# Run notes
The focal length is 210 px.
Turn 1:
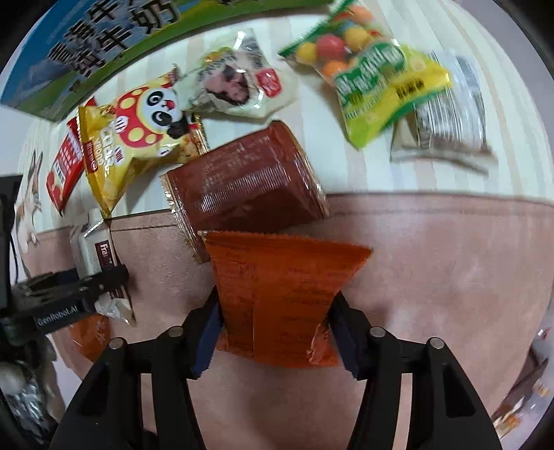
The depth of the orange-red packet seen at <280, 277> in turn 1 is 84 mm.
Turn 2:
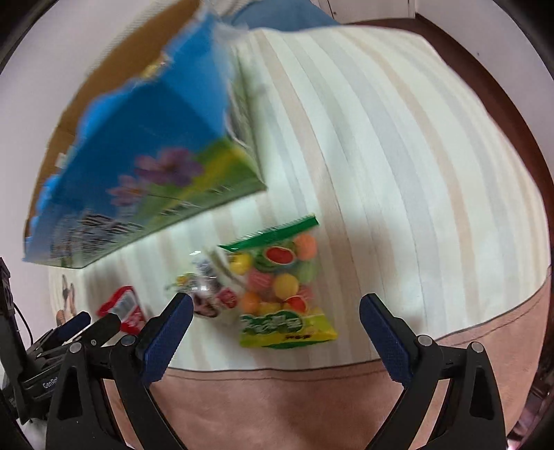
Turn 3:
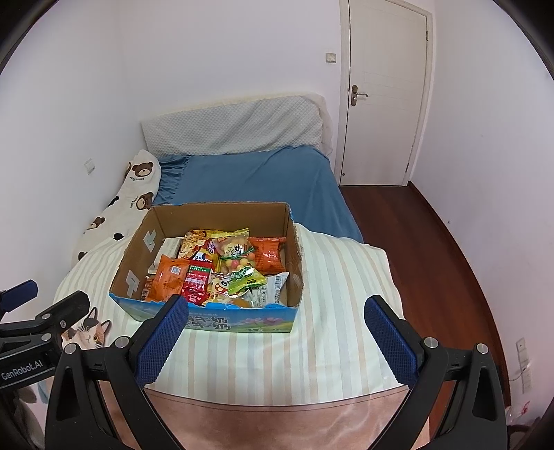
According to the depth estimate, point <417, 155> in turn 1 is 114 mm from the camera.
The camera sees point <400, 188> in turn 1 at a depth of 122 mm.
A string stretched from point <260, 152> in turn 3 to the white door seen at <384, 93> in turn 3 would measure 1215 mm.
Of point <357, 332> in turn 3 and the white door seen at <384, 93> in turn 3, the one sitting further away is the white door seen at <384, 93> in turn 3.
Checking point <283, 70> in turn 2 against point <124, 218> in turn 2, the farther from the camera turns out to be point <283, 70> in turn 2.
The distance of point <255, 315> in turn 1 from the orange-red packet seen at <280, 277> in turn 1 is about 23 mm.
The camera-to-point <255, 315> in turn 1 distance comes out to 90 mm.
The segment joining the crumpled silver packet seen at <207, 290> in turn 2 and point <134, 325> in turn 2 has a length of 108 mm.
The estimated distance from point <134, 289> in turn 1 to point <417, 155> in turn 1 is 268 mm.
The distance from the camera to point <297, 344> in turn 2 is 139 mm.
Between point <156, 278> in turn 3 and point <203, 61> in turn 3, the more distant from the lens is point <203, 61> in turn 3.
